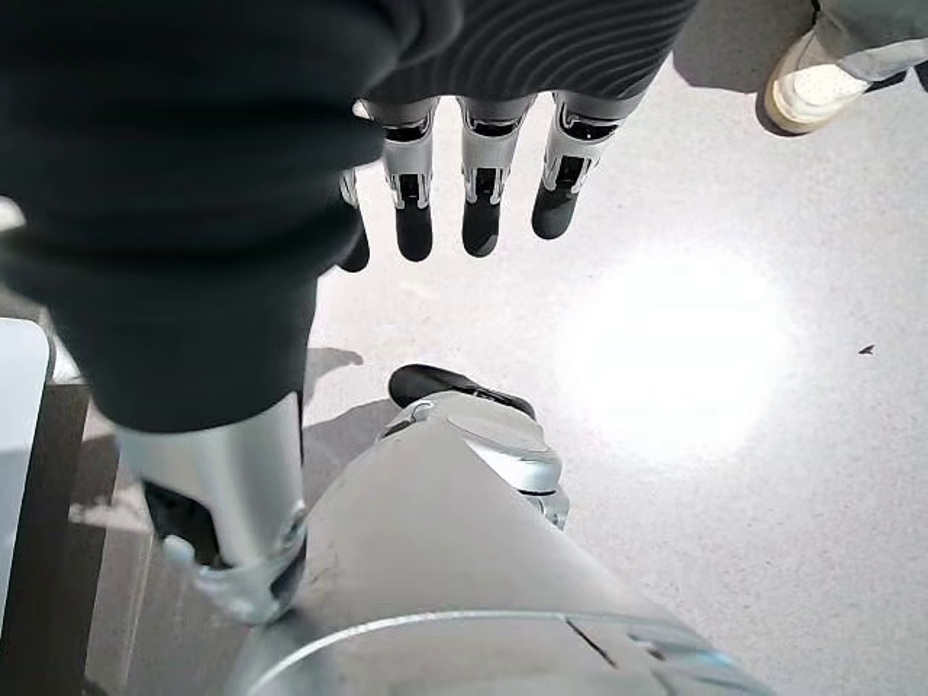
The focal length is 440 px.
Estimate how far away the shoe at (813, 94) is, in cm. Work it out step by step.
Actual size ≈ 9.0 cm
Endpoints: (779, 62), (835, 115)
Size in the image = √((835 - 779)² + (115 - 62)²) = 77 px
Distance from the camera = focal length · actual size / size in the image = 440 · 9.0 / 77 = 51.4 cm
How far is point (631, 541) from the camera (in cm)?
53.9
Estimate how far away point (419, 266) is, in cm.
64.3
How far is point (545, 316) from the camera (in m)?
0.588
